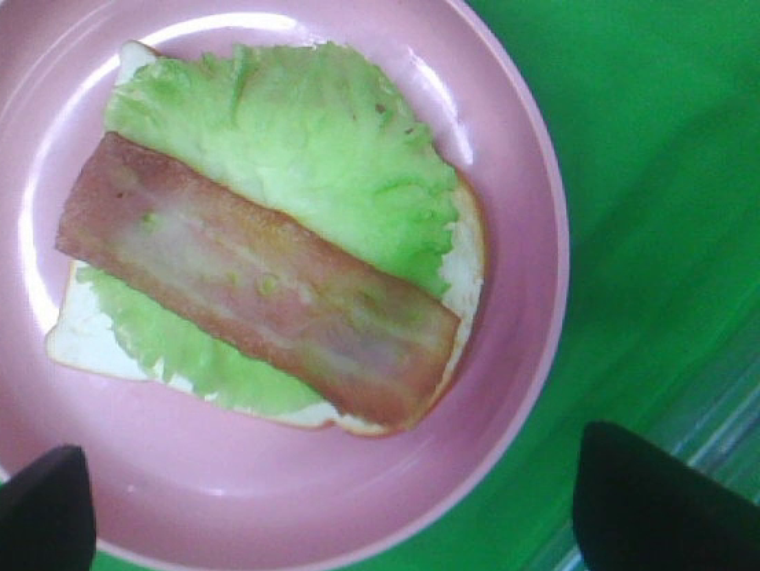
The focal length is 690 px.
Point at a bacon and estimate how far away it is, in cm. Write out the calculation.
Pixel: (224, 260)
Edges: (75, 181), (439, 383)
Size in pixels = √((439 − 75)² + (383 − 181)²) = 416 px
Actual size ≈ 12.9 cm
Distance from the camera = focal length × actual size / size in pixels = 690 × 12.9 / 416 = 21.4 cm
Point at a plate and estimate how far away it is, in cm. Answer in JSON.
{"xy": [212, 494], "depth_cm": 24.6}
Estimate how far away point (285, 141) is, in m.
0.211
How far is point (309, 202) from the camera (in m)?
0.213
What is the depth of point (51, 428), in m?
0.241
